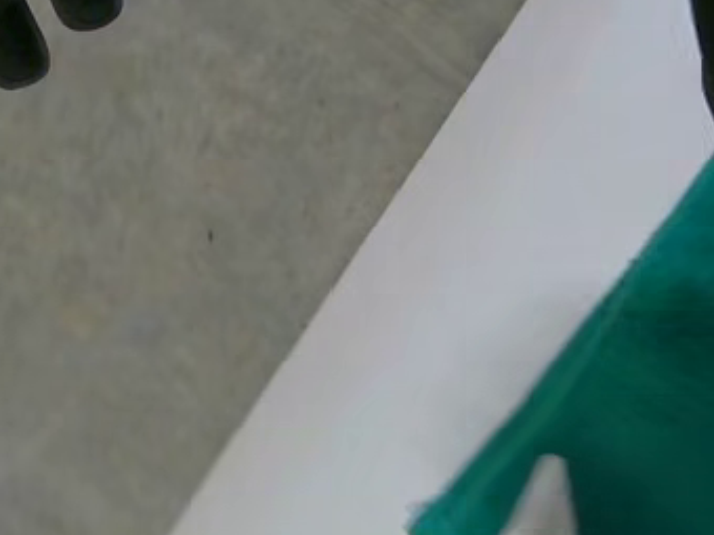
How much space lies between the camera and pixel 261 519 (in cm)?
47.6

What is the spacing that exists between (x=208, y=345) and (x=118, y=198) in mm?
127

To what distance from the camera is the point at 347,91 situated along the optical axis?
0.62 metres

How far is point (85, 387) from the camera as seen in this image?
59.8cm

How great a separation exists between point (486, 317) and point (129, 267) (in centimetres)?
29.5

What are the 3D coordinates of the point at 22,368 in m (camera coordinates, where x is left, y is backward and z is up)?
(0.241, -0.585, -0.073)

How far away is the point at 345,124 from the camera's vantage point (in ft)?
2.04

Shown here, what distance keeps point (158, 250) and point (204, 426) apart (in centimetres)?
13.9

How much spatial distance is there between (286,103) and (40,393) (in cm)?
27.8

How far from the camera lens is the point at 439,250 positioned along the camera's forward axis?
507 millimetres

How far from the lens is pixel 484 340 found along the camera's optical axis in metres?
0.40

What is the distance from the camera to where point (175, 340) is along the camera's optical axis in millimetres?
610

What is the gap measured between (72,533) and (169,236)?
0.23 metres

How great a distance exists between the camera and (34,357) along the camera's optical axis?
0.59 m

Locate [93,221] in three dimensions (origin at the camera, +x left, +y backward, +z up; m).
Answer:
(0.189, -0.585, 0.033)

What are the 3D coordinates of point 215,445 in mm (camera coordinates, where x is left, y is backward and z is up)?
(108, -626, -136)

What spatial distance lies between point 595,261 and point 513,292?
0.05 metres

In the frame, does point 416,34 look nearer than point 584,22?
No

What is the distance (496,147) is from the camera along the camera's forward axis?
0.53m
